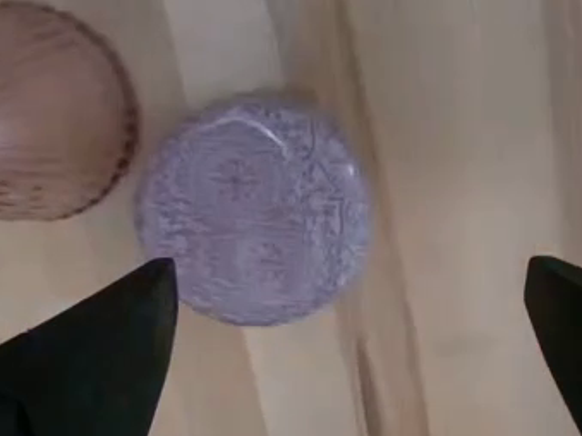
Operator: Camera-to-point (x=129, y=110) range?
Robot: 7.1 inches
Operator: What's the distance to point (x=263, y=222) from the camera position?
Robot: 6.7 inches
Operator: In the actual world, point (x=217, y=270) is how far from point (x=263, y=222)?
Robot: 0.8 inches
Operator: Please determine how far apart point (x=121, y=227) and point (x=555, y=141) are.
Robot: 5.7 inches
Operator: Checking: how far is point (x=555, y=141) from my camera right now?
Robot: 6.8 inches
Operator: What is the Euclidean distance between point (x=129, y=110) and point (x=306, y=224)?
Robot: 2.7 inches
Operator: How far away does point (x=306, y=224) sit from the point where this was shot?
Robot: 6.7 inches
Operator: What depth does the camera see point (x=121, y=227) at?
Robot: 7.5 inches
